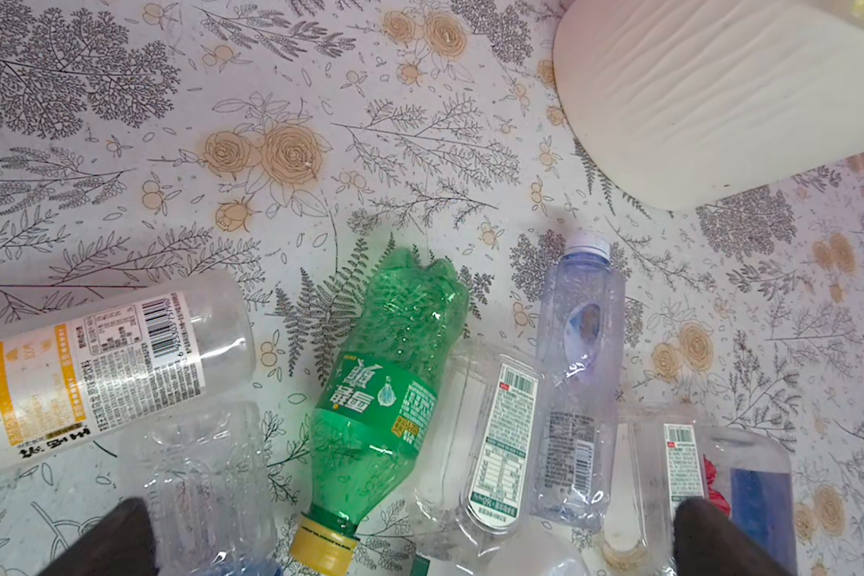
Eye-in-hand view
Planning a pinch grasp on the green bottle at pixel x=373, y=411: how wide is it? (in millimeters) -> 56
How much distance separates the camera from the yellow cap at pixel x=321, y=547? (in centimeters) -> 25.6
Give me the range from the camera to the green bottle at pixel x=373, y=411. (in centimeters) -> 26.8
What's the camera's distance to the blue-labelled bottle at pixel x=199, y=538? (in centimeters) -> 22.4
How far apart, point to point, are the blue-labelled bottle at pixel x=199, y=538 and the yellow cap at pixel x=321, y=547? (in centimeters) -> 6.0
